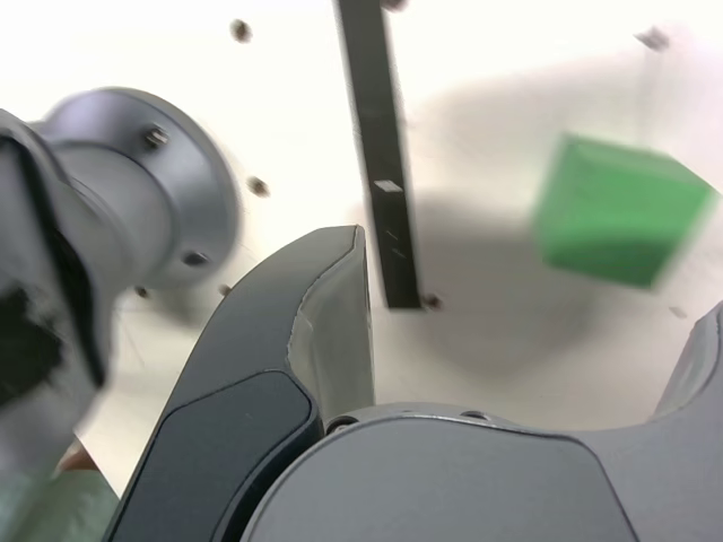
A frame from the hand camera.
Straight-line distance, the strip at (379, 147) to the green cube at (615, 210): 95 millimeters.
Ranking the green cube at (615, 210) and the surface at (33, 125) by depth, the farther comes out as the surface at (33, 125).
With the surface at (58, 386) set to zero depth, the surface at (192, 223) sits at 56 millimeters.
Measured from the camera, the closer of the surface at (627, 53) and the strip at (379, 147) is the surface at (627, 53).
From the lens, the surface at (224, 102) is about 195 millimeters away.
From where the picture was taken, the surface at (145, 364) is about 301 millimeters away.
Relative to the camera, the surface at (332, 178) sits at a depth of 203 millimeters.
